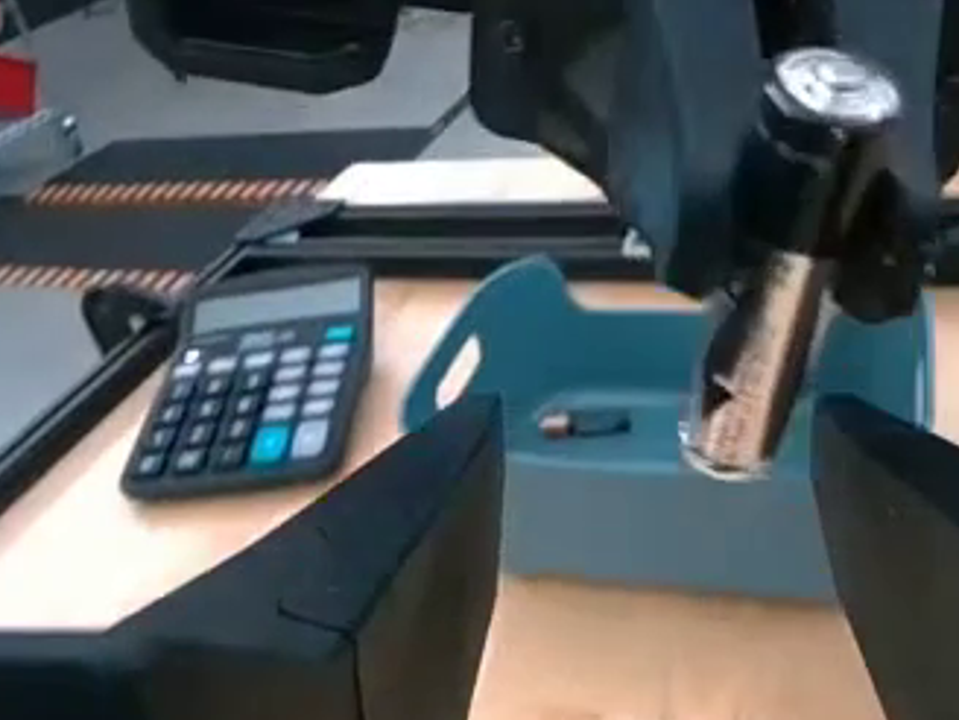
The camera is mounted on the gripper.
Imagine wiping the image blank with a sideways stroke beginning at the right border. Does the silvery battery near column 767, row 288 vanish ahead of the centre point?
Yes

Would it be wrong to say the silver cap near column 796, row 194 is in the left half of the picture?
Yes

